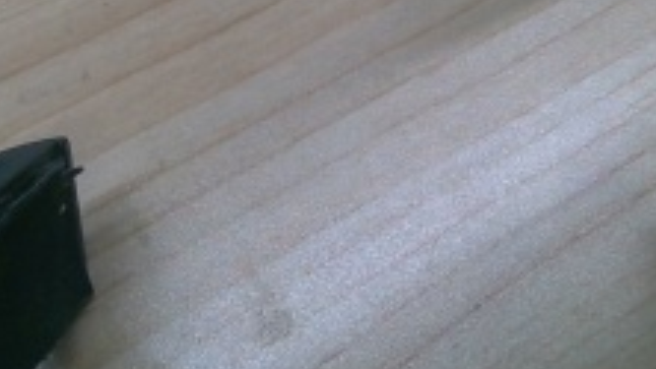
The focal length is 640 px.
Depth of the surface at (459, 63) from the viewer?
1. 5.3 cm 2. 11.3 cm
2.

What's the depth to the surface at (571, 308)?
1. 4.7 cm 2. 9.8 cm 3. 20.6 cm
2.

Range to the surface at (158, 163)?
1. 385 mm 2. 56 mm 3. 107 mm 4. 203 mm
3.

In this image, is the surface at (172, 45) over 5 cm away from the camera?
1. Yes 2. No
1.

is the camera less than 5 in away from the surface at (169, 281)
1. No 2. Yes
2.

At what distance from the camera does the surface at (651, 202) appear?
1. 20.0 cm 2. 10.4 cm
2.

